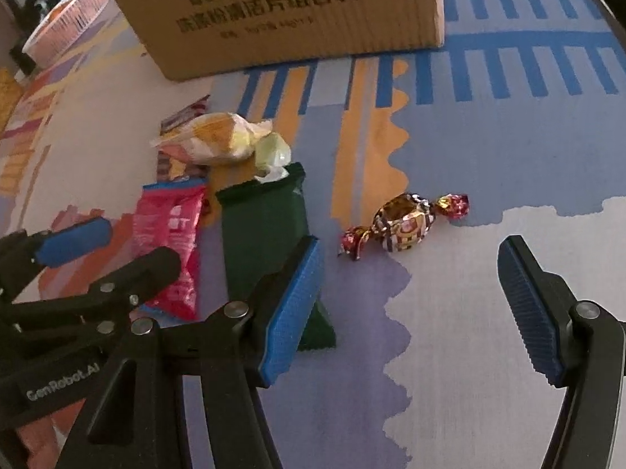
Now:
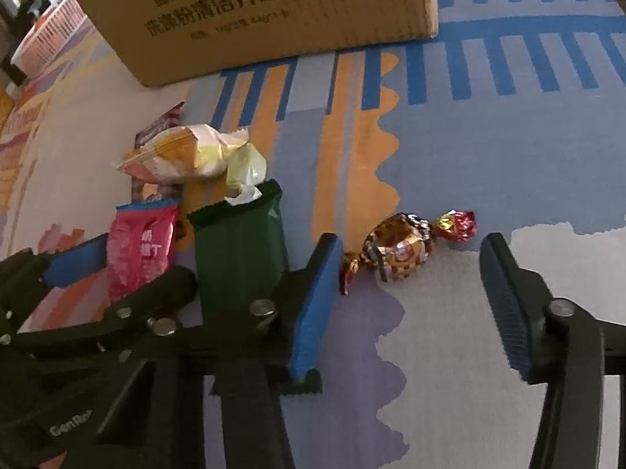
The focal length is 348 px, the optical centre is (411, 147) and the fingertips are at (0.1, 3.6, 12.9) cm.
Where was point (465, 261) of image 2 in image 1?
[461, 235]
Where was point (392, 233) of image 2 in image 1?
[399, 209]
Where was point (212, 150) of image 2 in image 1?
[241, 136]
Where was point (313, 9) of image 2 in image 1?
[337, 18]
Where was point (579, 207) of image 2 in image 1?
[562, 194]
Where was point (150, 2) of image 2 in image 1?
[185, 1]
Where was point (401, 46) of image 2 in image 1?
[411, 54]
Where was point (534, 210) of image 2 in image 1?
[522, 195]
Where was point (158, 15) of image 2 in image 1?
[191, 14]
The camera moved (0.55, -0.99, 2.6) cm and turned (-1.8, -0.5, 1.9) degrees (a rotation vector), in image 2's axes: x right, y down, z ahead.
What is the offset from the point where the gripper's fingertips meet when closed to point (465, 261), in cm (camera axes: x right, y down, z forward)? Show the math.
Same point in image 1: (461, 235)
Lens distortion: small
Corrected for the turn = (461, 235) rotated by (1.8, 0.5, -1.9) degrees = (466, 222)
Shift in y = 222 - 261 = -39 px
Pixels from centre = 222 - 147 = 75 px
Depth = (focal length × move down - pixels from centre × move ahead) / shift = (348 × (-0.99) - 75 × 2.6) / (-39) = (-344.52 - 195) / (-39) = -539.52 / (-39) = 13.8 cm
Right of the camera ≈ 2.2 cm
Down from the camera ≈ 4.7 cm
Offset = (right, down, depth) - fingertips = (2.2, 4.7, 13.8) - (0.1, 3.6, 12.9) = (2.1, 1.1, 0.9) cm
Between the fingers? maybe
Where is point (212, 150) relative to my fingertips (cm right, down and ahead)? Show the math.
Same point in image 1: (241, 136)
Lens distortion: too large to triangulate
Depth by eye ≈ 14.6 cm
Right of the camera ≈ -9.5 cm
Down from the camera ≈ 0.1 cm
Offset = (right, down, depth) - fingertips = (-9.5, 0.1, 14.6) - (0.1, 3.6, 12.9) = (-9.6, -3.5, 1.7) cm
Between the fingers? no
